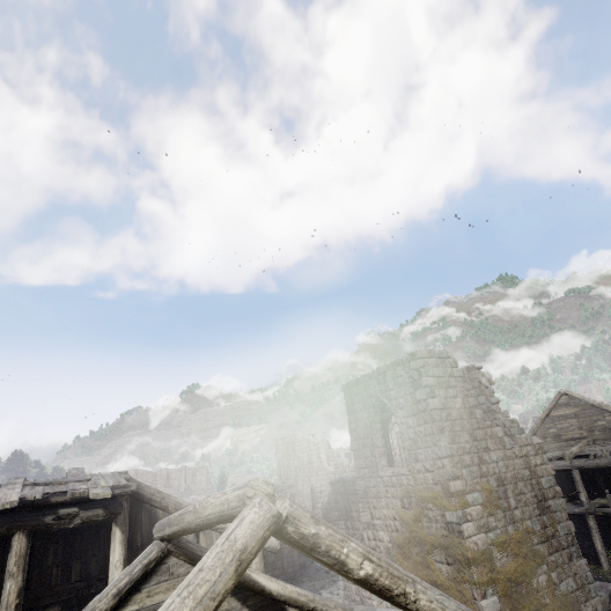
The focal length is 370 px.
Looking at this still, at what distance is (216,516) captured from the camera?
17.4ft

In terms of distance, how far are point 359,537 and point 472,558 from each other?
865 cm

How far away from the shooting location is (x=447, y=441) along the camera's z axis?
44.5 ft

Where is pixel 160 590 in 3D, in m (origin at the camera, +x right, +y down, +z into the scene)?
(-2.80, 5.60, 7.37)

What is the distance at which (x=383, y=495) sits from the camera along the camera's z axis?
16.0 meters

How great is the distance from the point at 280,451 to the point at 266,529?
5154 centimetres

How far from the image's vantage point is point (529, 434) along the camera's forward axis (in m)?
15.7

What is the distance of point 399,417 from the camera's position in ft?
50.8

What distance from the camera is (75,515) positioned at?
1044 cm

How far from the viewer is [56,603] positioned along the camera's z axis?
11.1 meters

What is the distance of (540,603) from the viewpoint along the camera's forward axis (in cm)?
1240

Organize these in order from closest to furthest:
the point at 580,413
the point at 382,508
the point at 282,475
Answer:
the point at 382,508 < the point at 580,413 < the point at 282,475

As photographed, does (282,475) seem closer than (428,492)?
No

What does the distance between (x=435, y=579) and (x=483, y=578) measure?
6.29ft

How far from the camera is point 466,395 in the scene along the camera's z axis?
14979 mm

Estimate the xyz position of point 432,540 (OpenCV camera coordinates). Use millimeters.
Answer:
(4640, 8654, 13389)

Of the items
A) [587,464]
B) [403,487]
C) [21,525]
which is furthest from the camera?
[587,464]

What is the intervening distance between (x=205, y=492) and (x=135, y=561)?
75.5m

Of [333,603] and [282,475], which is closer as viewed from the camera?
[333,603]

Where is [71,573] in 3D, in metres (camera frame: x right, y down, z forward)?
(-7.03, 8.16, 11.53)

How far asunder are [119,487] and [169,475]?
8037 cm

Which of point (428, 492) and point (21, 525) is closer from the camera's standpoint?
point (21, 525)

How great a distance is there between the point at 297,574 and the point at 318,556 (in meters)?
30.3
